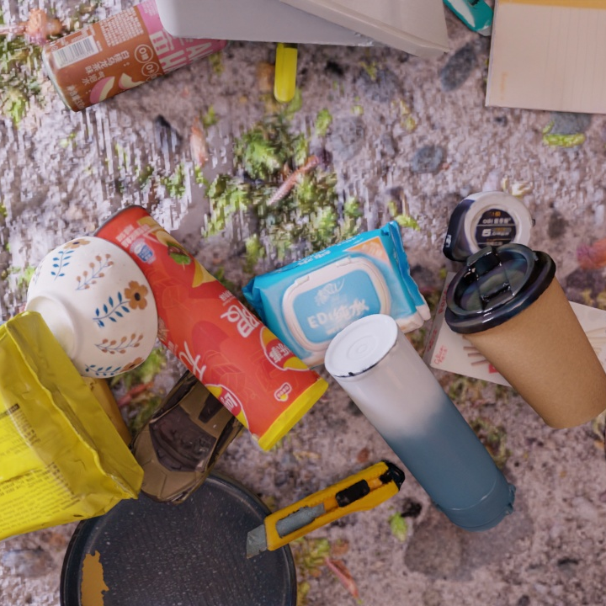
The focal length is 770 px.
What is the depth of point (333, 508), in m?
0.642
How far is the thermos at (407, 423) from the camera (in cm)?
62.9
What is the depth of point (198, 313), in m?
0.579
